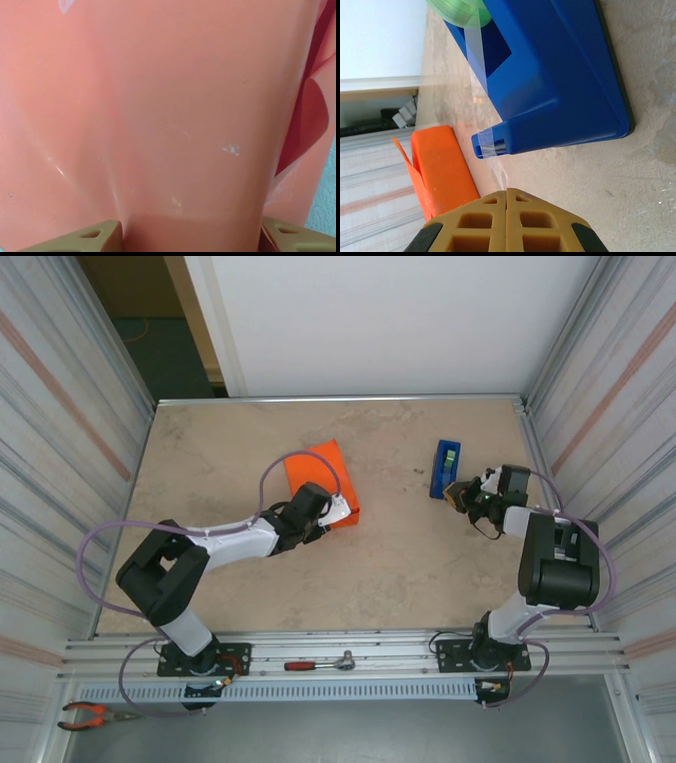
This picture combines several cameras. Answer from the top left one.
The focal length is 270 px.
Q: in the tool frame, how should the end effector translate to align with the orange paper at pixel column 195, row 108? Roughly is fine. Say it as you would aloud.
Right zero inches / up two inches

